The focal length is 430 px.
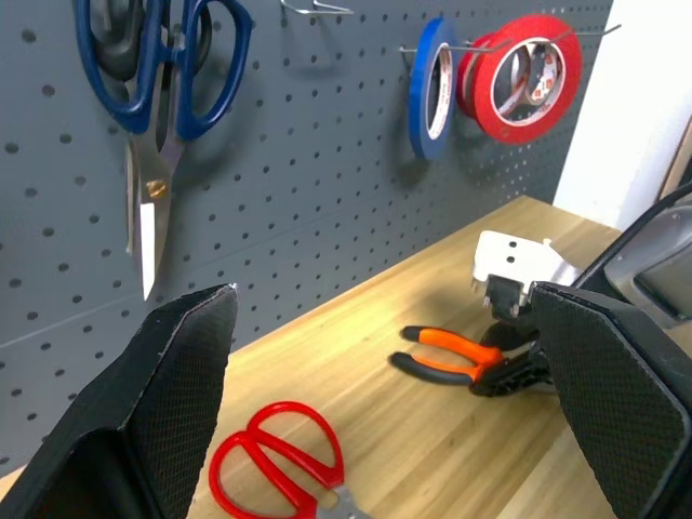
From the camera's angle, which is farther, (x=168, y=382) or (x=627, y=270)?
(x=627, y=270)

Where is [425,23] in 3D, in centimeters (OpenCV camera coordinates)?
(7.0, -20.5, 36.1)

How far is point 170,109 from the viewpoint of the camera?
221mm

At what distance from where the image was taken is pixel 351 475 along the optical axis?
0.305 metres

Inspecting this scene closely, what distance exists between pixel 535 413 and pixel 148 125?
35.1 centimetres

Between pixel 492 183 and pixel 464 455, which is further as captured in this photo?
pixel 492 183

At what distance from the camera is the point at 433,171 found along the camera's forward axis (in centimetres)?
46.9

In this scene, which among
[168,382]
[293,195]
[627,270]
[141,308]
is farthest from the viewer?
[293,195]

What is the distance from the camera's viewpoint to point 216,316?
9.1cm

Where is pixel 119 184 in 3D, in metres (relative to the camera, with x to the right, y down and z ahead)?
(-0.132, -0.046, 0.248)

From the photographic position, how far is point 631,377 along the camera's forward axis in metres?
0.068

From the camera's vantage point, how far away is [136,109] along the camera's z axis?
210 mm

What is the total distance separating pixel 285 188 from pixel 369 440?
0.680ft

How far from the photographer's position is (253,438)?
31.4cm

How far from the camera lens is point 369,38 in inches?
12.94

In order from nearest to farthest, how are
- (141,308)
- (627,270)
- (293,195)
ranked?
1. (627,270)
2. (141,308)
3. (293,195)

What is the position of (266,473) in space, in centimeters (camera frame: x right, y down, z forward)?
(-5.4, 14.8, 29.6)

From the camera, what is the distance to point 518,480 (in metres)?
0.305

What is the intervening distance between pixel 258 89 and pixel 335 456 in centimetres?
26.5

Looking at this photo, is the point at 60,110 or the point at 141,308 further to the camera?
the point at 141,308

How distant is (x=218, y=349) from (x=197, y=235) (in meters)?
0.227

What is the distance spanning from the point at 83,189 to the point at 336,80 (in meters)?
0.193

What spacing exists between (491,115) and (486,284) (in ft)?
0.635
